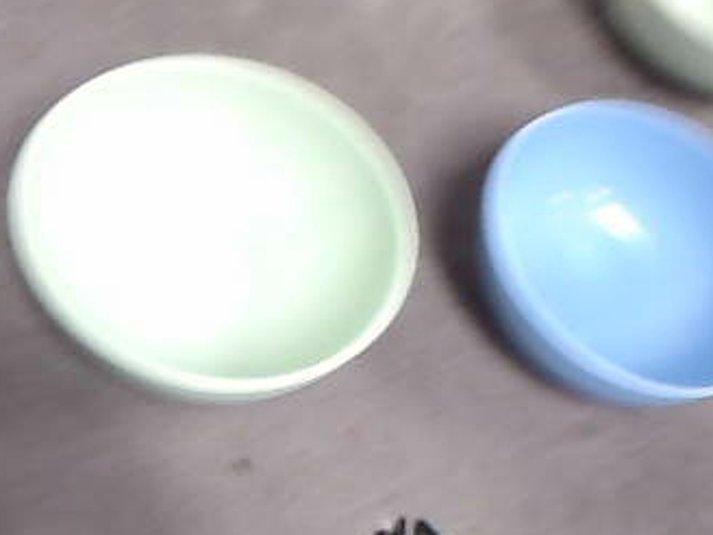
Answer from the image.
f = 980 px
[request] Looking at this photo, what's the depth of the surface at <422, 309>?
[reply] 419 millimetres
[request] Depth to the blue bowl, please.
[reply] 448 millimetres
[request] Check: the surface at <340, 277> nearer than 200 millimetres to camera? (Y/N)
[reply] N
